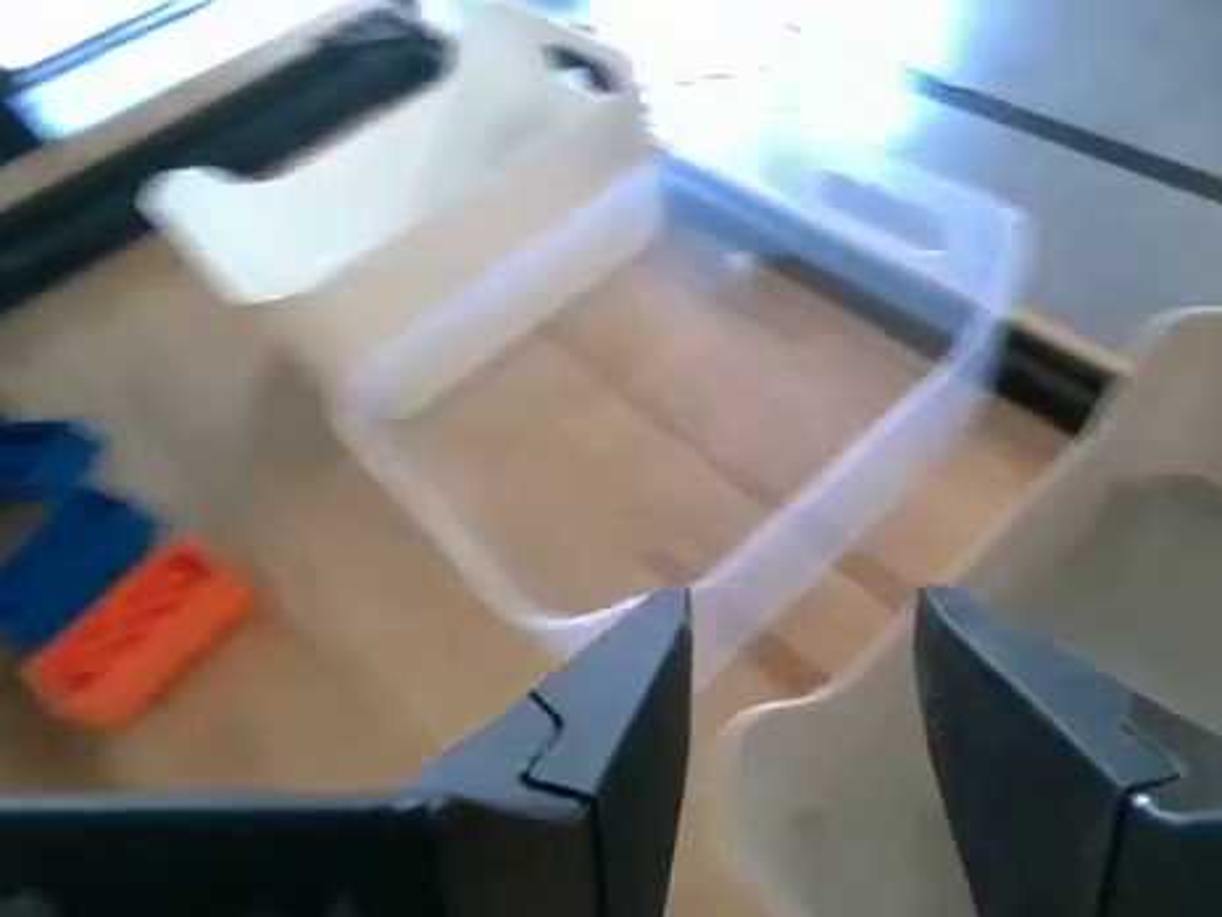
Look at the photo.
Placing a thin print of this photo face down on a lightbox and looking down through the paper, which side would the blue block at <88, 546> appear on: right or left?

Right

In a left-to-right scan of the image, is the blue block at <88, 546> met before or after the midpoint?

Before

